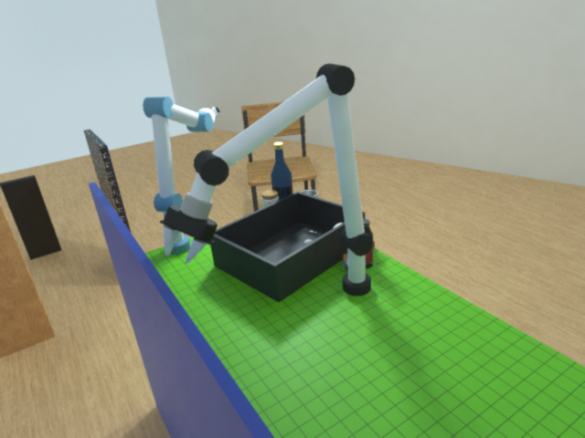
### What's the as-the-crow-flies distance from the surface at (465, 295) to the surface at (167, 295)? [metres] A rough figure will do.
1.9 m

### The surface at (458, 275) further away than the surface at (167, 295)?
yes

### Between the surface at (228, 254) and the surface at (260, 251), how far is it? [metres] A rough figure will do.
0.2 m

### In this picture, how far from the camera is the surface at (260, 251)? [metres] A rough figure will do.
1.4 m

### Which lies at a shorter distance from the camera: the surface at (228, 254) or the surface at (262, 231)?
the surface at (228, 254)

